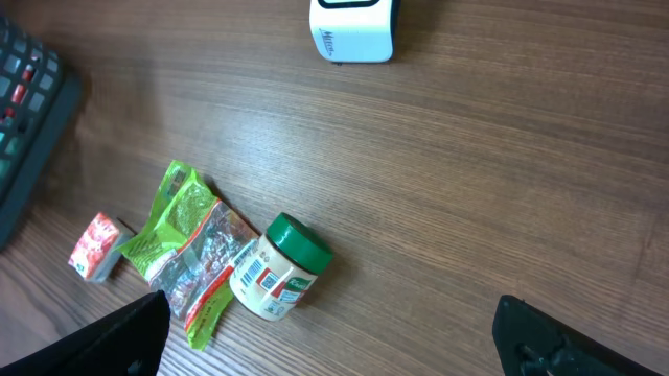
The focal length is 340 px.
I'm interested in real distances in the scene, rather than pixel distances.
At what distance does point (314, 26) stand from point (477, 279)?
1.004 feet

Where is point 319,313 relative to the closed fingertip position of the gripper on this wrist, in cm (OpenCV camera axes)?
(-1.2, 9.2, 24.4)

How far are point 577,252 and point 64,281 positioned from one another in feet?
1.973

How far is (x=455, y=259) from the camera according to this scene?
313 millimetres

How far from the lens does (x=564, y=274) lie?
0.284 metres

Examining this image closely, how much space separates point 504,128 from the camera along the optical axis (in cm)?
33.1

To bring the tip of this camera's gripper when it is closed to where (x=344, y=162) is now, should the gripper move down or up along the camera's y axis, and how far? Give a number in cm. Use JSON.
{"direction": "up", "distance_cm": 6.2}

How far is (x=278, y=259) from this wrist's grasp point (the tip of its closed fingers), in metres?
0.208

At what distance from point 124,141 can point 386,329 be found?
0.441 meters

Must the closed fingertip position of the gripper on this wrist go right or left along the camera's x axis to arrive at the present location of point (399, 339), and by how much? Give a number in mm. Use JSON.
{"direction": "right", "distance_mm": 63}

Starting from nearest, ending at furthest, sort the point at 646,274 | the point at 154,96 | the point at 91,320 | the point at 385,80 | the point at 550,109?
1. the point at 646,274
2. the point at 550,109
3. the point at 385,80
4. the point at 91,320
5. the point at 154,96

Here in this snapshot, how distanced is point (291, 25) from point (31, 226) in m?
0.486

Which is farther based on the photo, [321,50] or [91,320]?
[91,320]

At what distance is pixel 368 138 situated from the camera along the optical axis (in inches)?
14.66

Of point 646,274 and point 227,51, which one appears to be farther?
point 227,51

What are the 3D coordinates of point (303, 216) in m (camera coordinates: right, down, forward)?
(-0.030, 0.033, 0.371)

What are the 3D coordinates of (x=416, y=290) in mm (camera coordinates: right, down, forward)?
(80, 97, 317)

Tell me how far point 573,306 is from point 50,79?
2.324ft

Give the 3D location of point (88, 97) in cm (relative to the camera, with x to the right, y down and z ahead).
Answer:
(-39.4, -14.5, 54.4)

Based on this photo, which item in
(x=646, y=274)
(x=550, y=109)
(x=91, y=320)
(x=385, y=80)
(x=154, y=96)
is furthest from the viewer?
(x=154, y=96)

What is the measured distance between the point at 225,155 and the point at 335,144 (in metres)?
0.145

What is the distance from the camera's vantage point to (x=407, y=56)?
0.385 m

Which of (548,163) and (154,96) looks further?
(154,96)

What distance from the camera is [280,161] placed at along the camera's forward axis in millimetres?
400

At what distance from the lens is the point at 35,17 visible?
25.97 inches

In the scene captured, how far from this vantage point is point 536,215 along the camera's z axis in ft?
0.992

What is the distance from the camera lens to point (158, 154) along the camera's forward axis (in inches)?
18.26
